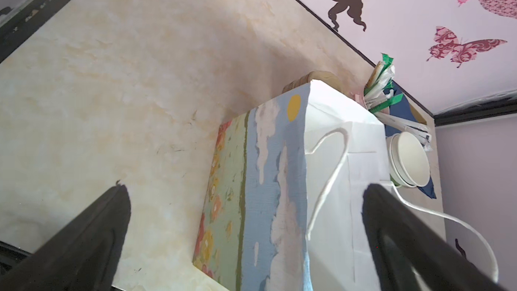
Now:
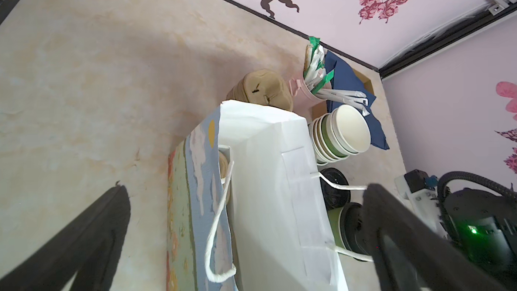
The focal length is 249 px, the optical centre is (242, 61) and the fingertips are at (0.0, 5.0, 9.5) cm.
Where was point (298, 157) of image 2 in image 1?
[366, 162]
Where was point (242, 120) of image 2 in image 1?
[315, 107]
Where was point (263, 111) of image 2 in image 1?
[343, 104]
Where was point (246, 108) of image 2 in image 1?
[329, 94]
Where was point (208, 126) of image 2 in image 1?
[287, 101]
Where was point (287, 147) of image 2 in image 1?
[355, 148]
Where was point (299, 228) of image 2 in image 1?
[355, 231]
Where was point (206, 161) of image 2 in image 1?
[275, 134]
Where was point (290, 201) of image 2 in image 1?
[348, 203]
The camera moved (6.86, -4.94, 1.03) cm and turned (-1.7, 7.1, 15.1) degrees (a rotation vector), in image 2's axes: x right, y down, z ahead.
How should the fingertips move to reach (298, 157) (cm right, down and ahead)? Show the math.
In image 1: (366, 162)
Lens distortion: small
With the camera's turn undone = (366, 162) rotated by (1.7, -7.1, -15.1) degrees = (348, 119)
Disparity in x = 348 - 298 = 50 px
Pixels from centre = 348 - 242 = 106 px
Depth = (focal length * move right - pixels from centre * move ahead) / disparity = (249 * 6.86 - 106 * 1.03) / 50 = (1708.14 - 109.18) / 50 = 1598.96 / 50 = 32.0 cm
Right of the camera ~ 7.2 cm
Down from the camera ~ 11.7 cm
Offset = (right, down, depth) - fingertips = (7.2, 11.7, 32.0) - (0.0, 5.0, 9.5) = (7.2, 6.7, 22.5) cm
Between the fingers? no
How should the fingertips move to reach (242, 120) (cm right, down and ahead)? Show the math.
In image 1: (315, 107)
Lens distortion: small
With the camera's turn undone = (315, 107) rotated by (1.7, -7.1, -15.1) degrees = (291, 82)
Disparity in x = 291 - 242 = 49 px
Pixels from centre = 291 - 242 = 49 px
Depth = (focal length * move right - pixels from centre * move ahead) / disparity = (249 * 6.86 - 49 * 1.03) / 49 = (1708.14 - 50.47) / 49 = 1657.67 / 49 = 33.8 cm
Right of the camera ~ 0.0 cm
Down from the camera ~ 7.6 cm
Offset = (right, down, depth) - fingertips = (0.0, 7.6, 33.8) - (0.0, 5.0, 9.5) = (0.0, 2.6, 24.3) cm
Between the fingers? no
